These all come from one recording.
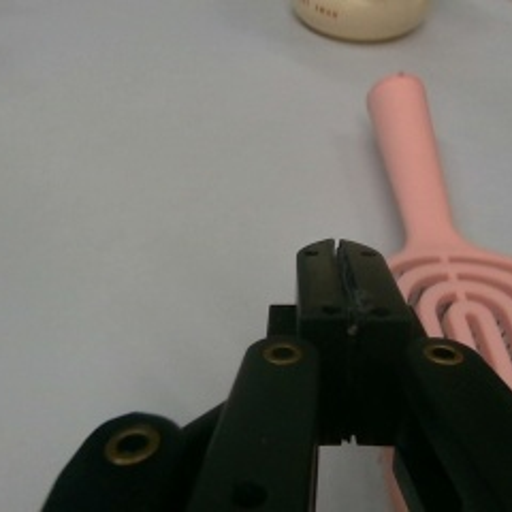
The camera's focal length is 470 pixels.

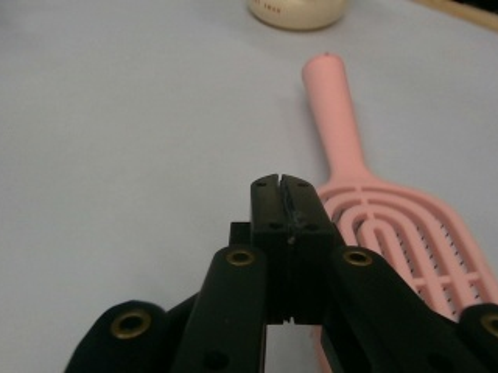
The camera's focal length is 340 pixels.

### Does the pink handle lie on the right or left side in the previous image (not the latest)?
right

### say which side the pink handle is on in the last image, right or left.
right

